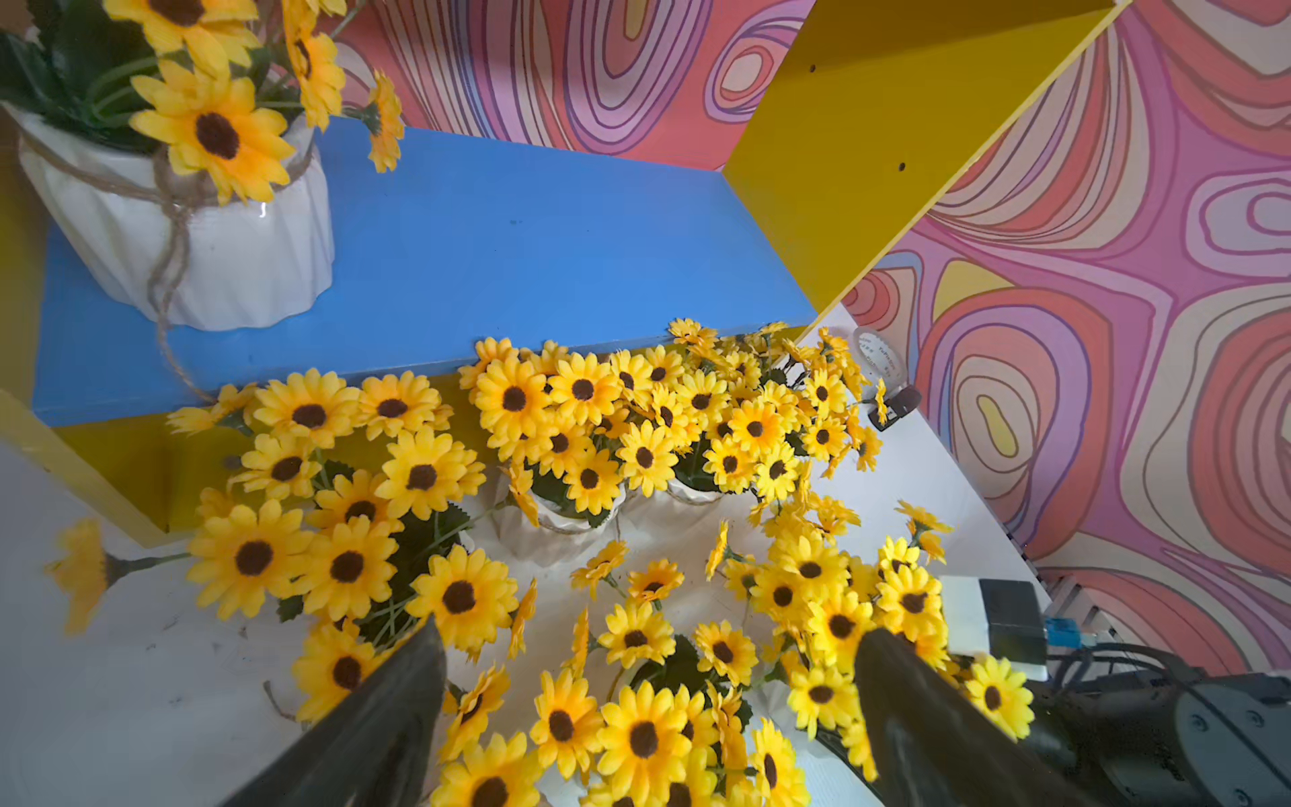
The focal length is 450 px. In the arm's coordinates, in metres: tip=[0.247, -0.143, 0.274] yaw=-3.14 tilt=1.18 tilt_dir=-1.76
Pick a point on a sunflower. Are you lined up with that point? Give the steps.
Sunflower: at (468, 590)
Where the gripper would land if it went straight down: (531, 709)
Error right in the picture ~ -0.032 m
Error up in the picture ~ 0.039 m
Picture right, in the arm's axes = (cos(yaw), sin(yaw)) = (cos(-3.14), sin(-3.14)) = (-1.000, -0.002)
Picture up, in the arm's axes = (-sin(yaw), cos(yaw)) = (0.002, -1.000)
Move = error right * picture right + error up * picture up = -0.032 * (-1.000, -0.002) + 0.039 * (0.002, -1.000) = (0.032, -0.039) m
Goal = tip + move = (0.247, -0.143) + (0.032, -0.039) = (0.279, -0.182) m
Length of the move = sqrt(0.032**2 + (-0.039)**2) = 0.050 m
Lined up (within 0.02 m)? 0.050 >= 0.02, so no
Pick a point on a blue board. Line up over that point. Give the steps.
Blue board: at (602, 245)
Where the gripper would land if it went straight down: (531, 709)
Error right in the picture ~ 0.010 m
Error up in the picture ~ 0.290 m
Picture right, in the arm's axes = (cos(yaw), sin(yaw)) = (cos(-3.14), sin(-3.14)) = (-1.000, -0.002)
Picture up, in the arm's axes = (-sin(yaw), cos(yaw)) = (0.002, -1.000)
Move = error right * picture right + error up * picture up = 0.010 * (-1.000, -0.002) + 0.290 * (0.002, -1.000) = (-0.009, -0.290) m
Goal = tip + move = (0.247, -0.143) + (-0.009, -0.290) = (0.238, -0.433) m
Length of the move = sqrt((-0.009)**2 + (-0.290)**2) = 0.290 m
Lined up already (within 0.02 m)? 0.290 >= 0.02, so no
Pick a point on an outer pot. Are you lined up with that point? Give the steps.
Outer pot: at (257, 278)
Where the gripper would land if it went straight down: (531, 709)
Error right in the picture ~ -0.147 m
Error up in the picture ~ 0.141 m
Picture right, in the arm's axes = (cos(yaw), sin(yaw)) = (cos(-3.14), sin(-3.14)) = (-1.000, -0.002)
Picture up, in the arm's axes = (-sin(yaw), cos(yaw)) = (0.002, -1.000)
Move = error right * picture right + error up * picture up = -0.147 * (-1.000, -0.002) + 0.141 * (0.002, -1.000) = (0.147, -0.141) m
Goal = tip + move = (0.247, -0.143) + (0.147, -0.141) = (0.394, -0.284) m
Length of the move = sqrt(0.147**2 + (-0.141)**2) = 0.204 m
Lined up (within 0.02 m)? 0.204 >= 0.02, so no
